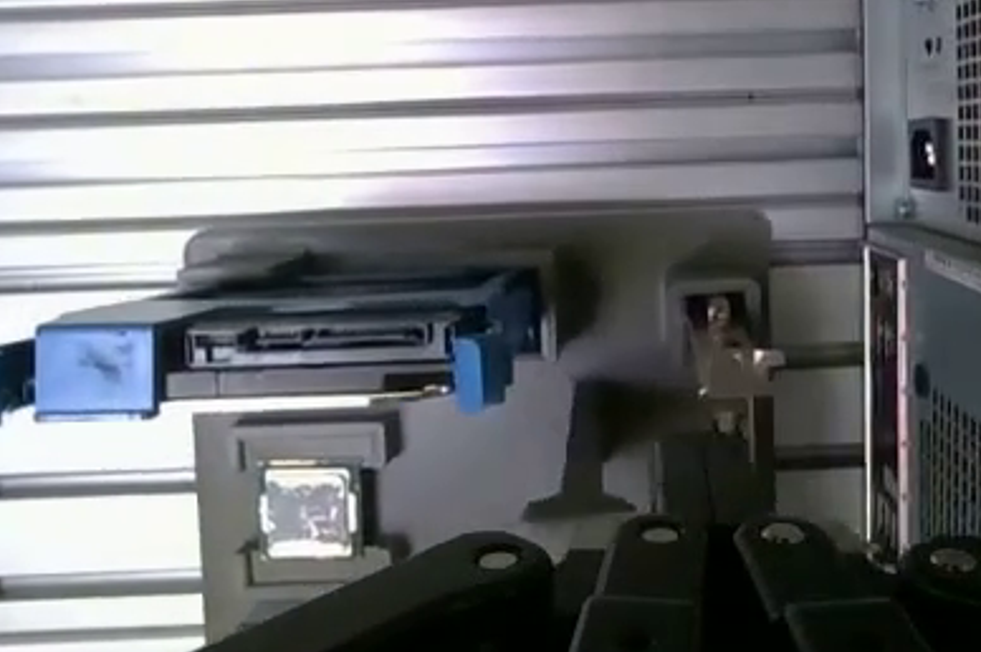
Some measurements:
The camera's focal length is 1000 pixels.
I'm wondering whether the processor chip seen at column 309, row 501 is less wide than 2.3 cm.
no
